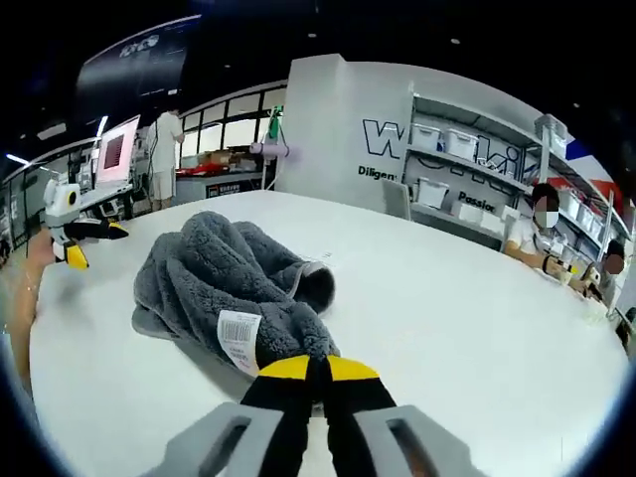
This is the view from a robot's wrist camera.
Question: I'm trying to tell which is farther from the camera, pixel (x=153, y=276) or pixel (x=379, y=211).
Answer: pixel (x=379, y=211)

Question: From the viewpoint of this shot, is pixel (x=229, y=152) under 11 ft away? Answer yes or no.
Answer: yes

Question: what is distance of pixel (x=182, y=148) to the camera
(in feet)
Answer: 14.0 ft

